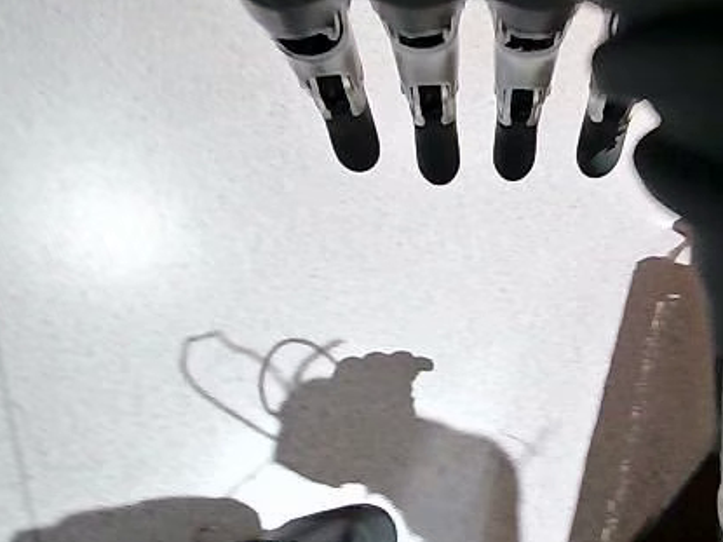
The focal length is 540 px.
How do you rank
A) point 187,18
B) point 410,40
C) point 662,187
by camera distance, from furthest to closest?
point 187,18, point 410,40, point 662,187

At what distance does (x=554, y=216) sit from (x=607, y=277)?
0.089 metres

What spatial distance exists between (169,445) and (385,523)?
202mm

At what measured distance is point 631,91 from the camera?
6.4 cm

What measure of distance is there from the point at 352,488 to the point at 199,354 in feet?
0.619

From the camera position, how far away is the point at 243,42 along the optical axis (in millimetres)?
656

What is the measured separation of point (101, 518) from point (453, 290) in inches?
14.60

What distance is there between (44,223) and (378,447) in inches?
14.79

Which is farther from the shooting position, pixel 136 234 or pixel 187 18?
pixel 187 18

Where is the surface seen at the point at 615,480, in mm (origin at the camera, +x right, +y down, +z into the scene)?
(250, 206, 492)

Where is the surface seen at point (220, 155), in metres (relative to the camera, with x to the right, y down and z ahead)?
(-0.140, -0.116, 0.606)

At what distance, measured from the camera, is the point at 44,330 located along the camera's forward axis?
53.5 cm

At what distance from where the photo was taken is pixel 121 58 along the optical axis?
641 mm

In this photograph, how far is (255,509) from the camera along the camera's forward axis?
48.7cm

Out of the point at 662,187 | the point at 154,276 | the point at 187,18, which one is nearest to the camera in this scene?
the point at 662,187

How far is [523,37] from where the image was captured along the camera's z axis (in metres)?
0.144

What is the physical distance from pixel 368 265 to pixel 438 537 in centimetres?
27.3

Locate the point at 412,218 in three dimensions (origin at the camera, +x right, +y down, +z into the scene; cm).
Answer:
(5.5, -5.5, 58.7)

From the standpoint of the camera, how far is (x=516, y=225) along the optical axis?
0.586 metres

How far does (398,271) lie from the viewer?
56.6 cm

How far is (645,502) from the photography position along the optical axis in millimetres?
484

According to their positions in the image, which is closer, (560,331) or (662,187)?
(662,187)

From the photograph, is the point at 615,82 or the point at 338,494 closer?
the point at 615,82
